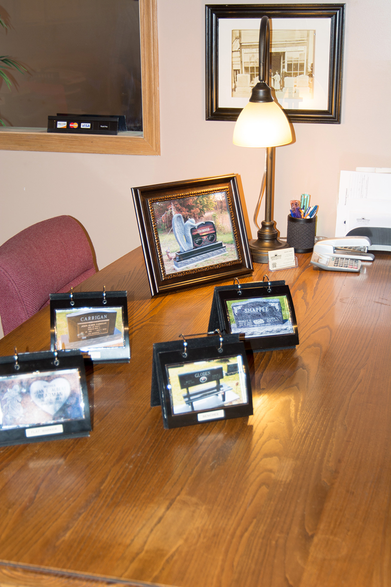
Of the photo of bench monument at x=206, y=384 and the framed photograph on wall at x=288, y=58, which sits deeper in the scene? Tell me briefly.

the framed photograph on wall

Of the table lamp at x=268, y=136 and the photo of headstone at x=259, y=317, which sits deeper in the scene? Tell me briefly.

the table lamp

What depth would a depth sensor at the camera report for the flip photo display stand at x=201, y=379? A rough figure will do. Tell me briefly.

1.5 metres from the camera.

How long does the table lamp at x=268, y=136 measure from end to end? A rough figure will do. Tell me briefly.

I'd put the table lamp at x=268, y=136 at 0.6 metres.

